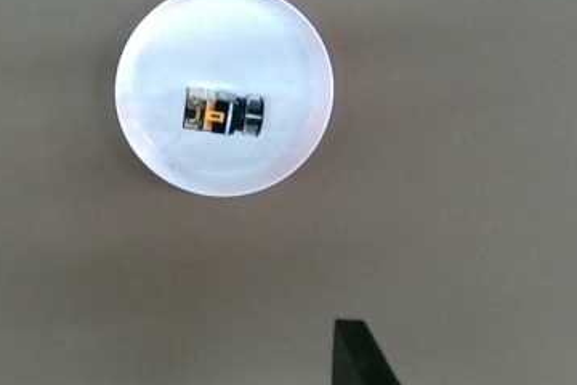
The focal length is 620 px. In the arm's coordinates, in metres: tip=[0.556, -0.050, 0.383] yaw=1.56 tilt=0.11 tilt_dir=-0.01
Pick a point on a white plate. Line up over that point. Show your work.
White plate: pixel (228, 37)
Where the gripper would land: (180, 79)
Offset right in the picture ≈ 0.042 m
Offset up in the picture ≈ 0.036 m
Picture right, in the arm's axes = (cos(yaw), sin(yaw)) = (cos(1.56), sin(1.56)) = (0.011, 1.000)
Picture up, in the arm's axes = (-sin(yaw), cos(yaw)) = (-1.000, 0.011)
Move = offset right × picture right + offset up × picture up = 0.042 × (0.011, 1.000) + 0.036 × (-1.000, 0.011) = (-0.036, 0.042) m
Goal = tip + move = (0.556, -0.050) + (-0.036, 0.042) = (0.520, -0.008) m
Length of the move = √((-0.036)² + 0.042²) = 0.055 m
Lined up already (within 0.02 m)? 0.055 ≥ 0.02, so no
